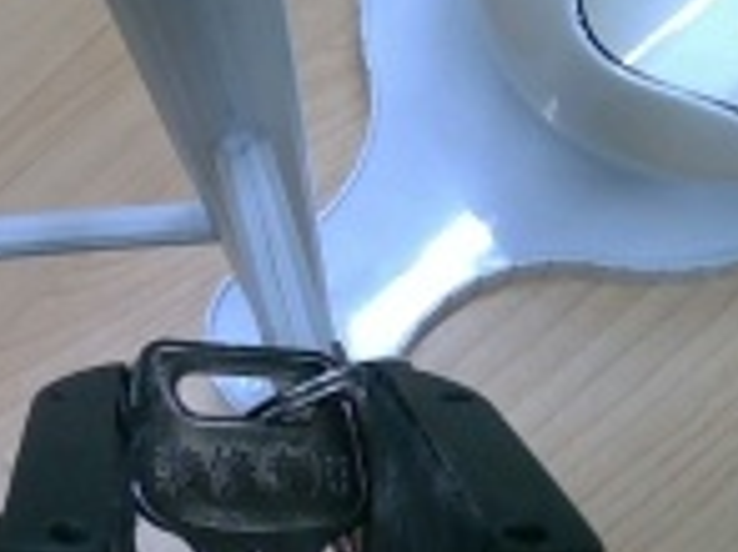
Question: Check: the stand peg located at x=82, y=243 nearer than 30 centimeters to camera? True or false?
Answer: true

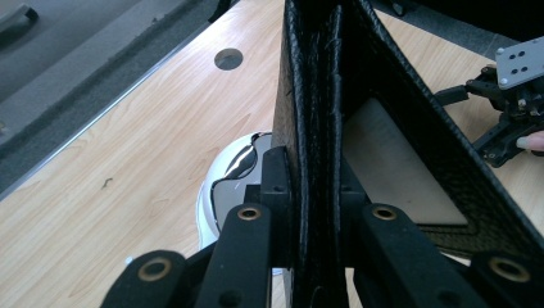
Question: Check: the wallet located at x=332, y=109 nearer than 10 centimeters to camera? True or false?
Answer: true

